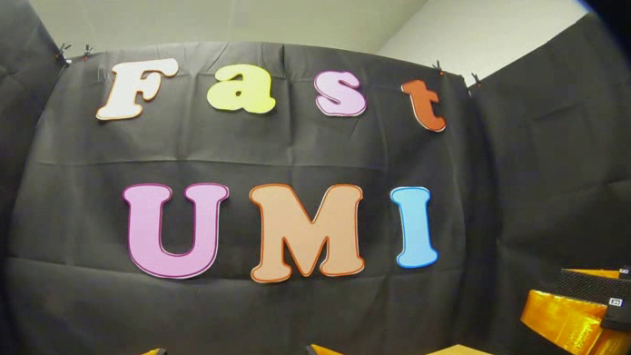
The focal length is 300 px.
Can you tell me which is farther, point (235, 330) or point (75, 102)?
point (75, 102)

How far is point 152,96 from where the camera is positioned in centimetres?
82.7

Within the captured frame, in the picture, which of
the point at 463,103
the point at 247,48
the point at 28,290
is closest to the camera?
the point at 28,290

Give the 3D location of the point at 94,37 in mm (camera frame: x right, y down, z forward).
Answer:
(-1673, -1452, 1612)

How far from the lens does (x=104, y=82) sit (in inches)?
31.59

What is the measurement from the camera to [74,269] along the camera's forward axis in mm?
547

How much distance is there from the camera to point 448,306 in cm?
81.0

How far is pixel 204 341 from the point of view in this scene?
59.4 centimetres

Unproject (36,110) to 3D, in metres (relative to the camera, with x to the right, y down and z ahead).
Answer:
(-0.933, -0.327, 0.628)

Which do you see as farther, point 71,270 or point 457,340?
point 457,340

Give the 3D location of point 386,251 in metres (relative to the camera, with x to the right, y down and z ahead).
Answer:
(0.221, 0.238, 0.821)

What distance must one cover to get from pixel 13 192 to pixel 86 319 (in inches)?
20.70

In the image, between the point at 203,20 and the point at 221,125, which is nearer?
the point at 221,125

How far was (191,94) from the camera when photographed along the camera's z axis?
0.861 meters

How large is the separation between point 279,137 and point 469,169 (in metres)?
0.748

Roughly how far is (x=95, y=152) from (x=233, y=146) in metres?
0.450

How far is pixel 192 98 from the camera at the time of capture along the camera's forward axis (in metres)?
0.856

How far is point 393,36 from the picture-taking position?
2.204 meters

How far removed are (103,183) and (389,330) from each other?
101.1 centimetres

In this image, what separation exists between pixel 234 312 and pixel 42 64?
46.37 inches

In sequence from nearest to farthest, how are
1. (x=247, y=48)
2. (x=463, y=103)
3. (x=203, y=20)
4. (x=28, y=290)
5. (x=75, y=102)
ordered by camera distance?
1. (x=28, y=290)
2. (x=75, y=102)
3. (x=247, y=48)
4. (x=463, y=103)
5. (x=203, y=20)

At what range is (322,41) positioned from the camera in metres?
2.272

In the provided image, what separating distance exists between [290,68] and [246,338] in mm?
1008
